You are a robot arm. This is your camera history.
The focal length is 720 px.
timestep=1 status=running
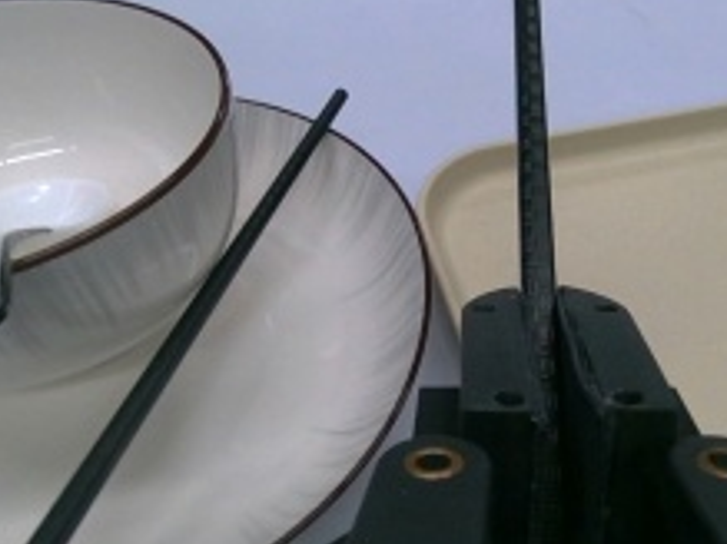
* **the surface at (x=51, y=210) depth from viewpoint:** 226 millimeters
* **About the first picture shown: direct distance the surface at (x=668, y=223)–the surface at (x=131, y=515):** 187 millimeters
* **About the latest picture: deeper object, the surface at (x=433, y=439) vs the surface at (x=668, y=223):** the surface at (x=668, y=223)
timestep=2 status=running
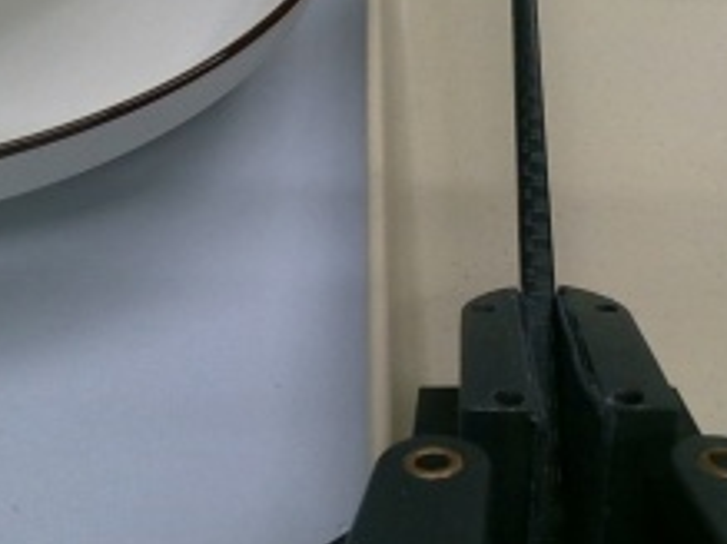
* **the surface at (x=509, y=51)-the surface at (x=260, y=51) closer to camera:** the surface at (x=260, y=51)
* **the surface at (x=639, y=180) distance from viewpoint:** 146 millimeters
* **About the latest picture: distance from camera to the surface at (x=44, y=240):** 132 millimeters
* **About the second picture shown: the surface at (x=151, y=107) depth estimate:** 110 millimeters
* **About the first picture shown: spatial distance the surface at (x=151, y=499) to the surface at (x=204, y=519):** 16 millimeters
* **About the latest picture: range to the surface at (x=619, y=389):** 74 millimeters
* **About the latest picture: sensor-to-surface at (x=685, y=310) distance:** 126 millimeters
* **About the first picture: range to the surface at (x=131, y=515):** 180 millimeters
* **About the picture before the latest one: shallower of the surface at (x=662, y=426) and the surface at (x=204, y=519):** the surface at (x=662, y=426)
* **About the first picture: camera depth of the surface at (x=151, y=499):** 183 millimeters
